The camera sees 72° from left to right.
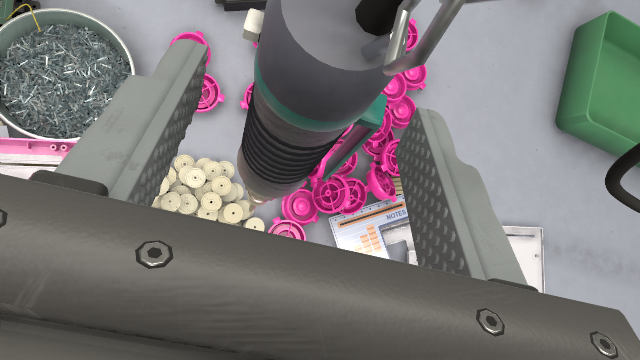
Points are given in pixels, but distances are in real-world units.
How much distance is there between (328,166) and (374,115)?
60mm

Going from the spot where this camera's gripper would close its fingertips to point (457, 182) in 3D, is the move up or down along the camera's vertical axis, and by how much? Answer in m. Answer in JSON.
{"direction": "down", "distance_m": 0.027}

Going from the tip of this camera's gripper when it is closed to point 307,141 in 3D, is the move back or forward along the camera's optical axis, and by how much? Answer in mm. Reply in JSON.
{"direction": "back", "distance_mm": 25}

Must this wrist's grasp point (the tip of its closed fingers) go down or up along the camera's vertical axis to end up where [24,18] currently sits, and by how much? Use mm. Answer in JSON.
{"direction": "up", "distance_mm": 105}

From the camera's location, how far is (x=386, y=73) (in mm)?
78

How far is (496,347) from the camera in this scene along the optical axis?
0.064 metres

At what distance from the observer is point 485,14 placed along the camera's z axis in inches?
21.26

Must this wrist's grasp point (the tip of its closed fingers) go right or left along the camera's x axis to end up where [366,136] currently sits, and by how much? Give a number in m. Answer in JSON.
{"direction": "right", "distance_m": 0.018}

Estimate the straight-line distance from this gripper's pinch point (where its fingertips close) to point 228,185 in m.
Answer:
0.278

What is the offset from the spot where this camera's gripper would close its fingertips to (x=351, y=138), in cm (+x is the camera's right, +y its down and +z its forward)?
(1.5, 1.2, 0.6)

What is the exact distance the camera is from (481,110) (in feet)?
1.723

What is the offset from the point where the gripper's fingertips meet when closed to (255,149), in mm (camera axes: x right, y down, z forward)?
(-18, 16, 0)

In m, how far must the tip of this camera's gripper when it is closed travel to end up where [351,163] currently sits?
0.315

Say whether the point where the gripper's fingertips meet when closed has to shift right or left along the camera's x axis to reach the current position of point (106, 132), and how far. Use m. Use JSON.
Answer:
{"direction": "left", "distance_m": 0.041}

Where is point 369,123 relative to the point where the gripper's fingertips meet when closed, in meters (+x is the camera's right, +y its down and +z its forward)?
(0.018, 0.010, -0.022)

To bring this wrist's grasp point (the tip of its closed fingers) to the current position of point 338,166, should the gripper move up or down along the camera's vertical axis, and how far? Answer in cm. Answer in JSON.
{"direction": "down", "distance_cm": 2.1}

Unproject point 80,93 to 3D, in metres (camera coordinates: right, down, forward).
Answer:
(-0.209, -0.075, 0.384)

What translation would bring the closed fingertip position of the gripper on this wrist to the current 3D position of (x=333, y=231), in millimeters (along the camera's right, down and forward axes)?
(18, 79, 299)
